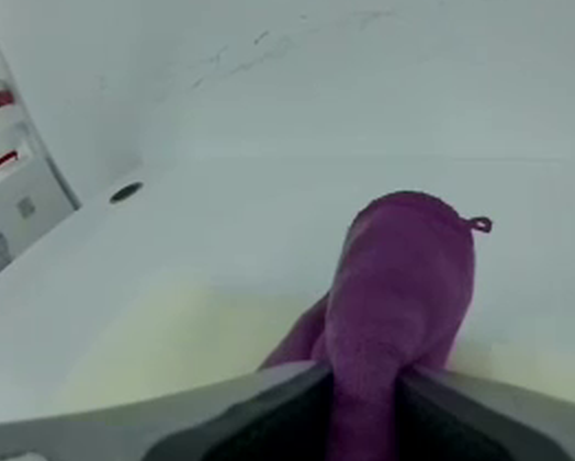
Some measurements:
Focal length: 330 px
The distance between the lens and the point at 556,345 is 15.1 centimeters.
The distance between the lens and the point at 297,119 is 44.1 centimeters.
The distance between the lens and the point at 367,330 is 10.1 centimeters.
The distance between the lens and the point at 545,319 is 16.6 centimeters.
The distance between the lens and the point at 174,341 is 28.2 centimeters.
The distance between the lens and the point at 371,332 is 10.1 centimeters.
